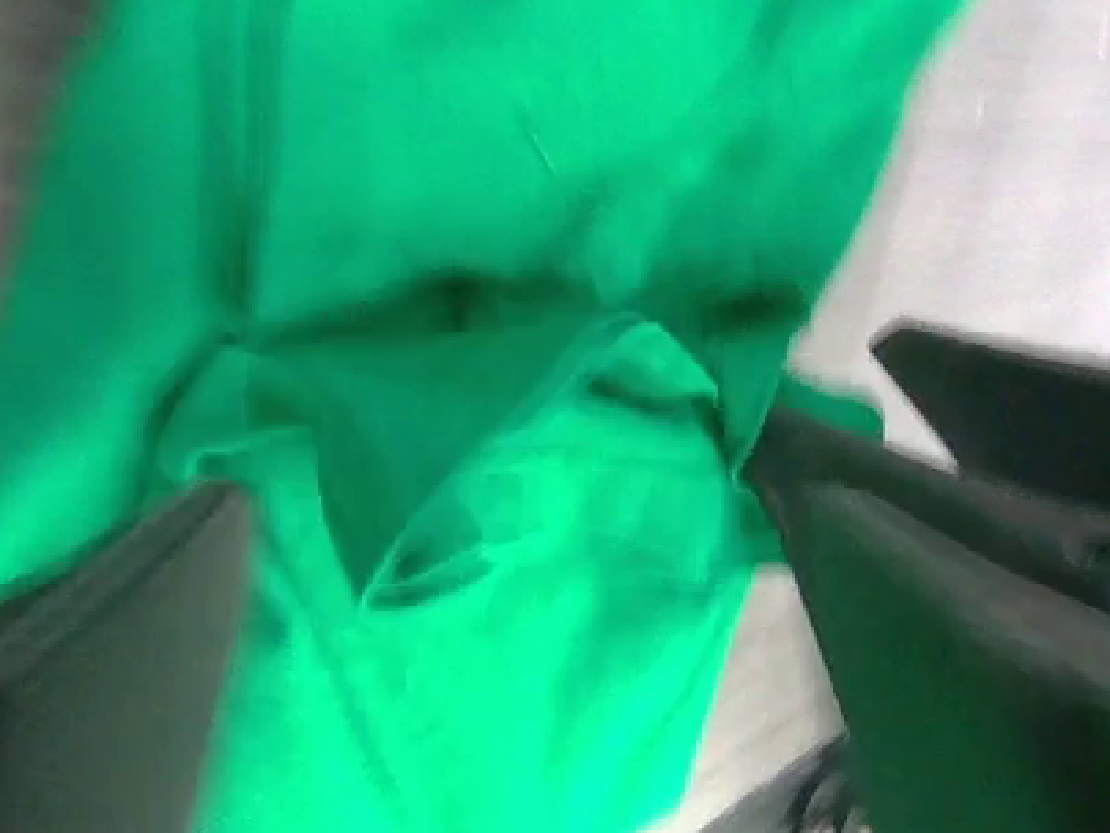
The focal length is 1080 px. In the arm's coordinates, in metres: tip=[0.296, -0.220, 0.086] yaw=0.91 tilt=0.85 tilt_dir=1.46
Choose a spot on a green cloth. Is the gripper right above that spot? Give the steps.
Green cloth: pixel (478, 116)
Going straight down, the gripper lands at: (457, 461)
Gap right in the picture: about 0.038 m
Gap up in the picture: about 0.038 m
Picture right, in the arm's axes = (cos(yaw), sin(yaw)) = (cos(0.91), sin(0.91)) = (0.614, 0.790)
Picture up, in the arm's axes = (-sin(yaw), cos(yaw)) = (-0.790, 0.614)
Move = gap right * picture right + gap up * picture up = 0.038 * (0.614, 0.790) + 0.038 * (-0.790, 0.614) = (-0.007, 0.053) m
New position = tip + move = (0.296, -0.220) + (-0.007, 0.053) = (0.289, -0.167) m
Length of the move = sqrt((-0.007)^2 + 0.053^2) = 0.053 m
Lined up (within 0.02 m)? 0.053 >= 0.02, so no
